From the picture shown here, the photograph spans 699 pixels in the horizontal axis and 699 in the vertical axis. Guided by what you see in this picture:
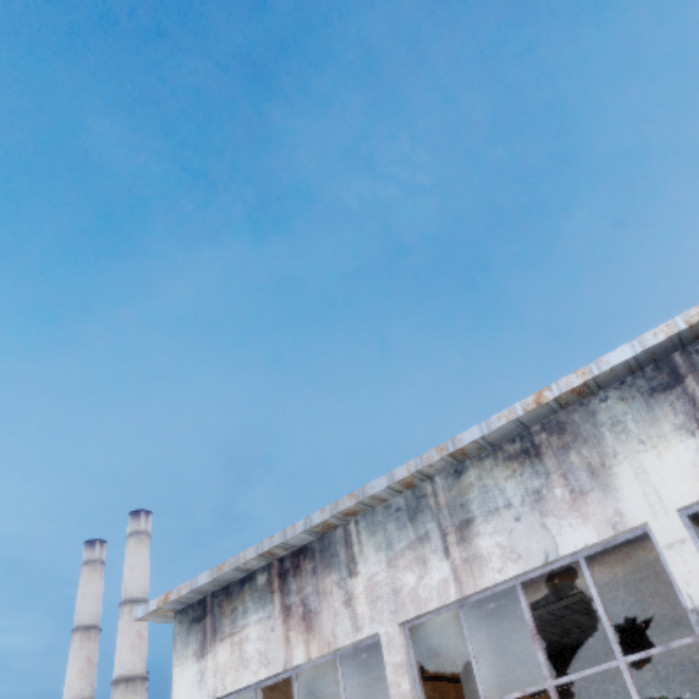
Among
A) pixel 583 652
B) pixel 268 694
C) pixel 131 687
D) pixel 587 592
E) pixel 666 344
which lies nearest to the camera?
pixel 666 344

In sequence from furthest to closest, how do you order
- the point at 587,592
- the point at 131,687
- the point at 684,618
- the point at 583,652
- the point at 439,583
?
the point at 131,687, the point at 583,652, the point at 684,618, the point at 587,592, the point at 439,583

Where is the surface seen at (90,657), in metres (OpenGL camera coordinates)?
(-22.26, -27.07, -48.53)

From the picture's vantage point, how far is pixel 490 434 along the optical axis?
7.69m

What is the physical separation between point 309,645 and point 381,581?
1629 mm

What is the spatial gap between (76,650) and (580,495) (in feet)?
181

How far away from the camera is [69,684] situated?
154ft

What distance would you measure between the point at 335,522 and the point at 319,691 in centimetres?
494

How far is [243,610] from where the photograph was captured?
973cm

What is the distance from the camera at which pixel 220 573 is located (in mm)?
9905

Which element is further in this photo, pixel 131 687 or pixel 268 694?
pixel 131 687

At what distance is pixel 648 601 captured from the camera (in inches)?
707

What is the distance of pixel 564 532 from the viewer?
22.0 ft

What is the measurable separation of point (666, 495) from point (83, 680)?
5526 centimetres

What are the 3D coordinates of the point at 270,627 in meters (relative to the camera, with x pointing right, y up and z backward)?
(-1.32, -4.74, -9.14)

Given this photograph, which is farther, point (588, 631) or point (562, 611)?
point (588, 631)

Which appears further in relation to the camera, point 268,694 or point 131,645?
point 131,645

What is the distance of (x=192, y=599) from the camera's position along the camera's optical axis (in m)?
10.6

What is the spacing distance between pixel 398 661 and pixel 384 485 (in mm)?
2514

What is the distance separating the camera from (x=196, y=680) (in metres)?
9.67

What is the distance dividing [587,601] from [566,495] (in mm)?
12619

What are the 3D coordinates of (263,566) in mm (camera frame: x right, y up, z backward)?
(-1524, -3958, -9916)

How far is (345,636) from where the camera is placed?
8.08 meters
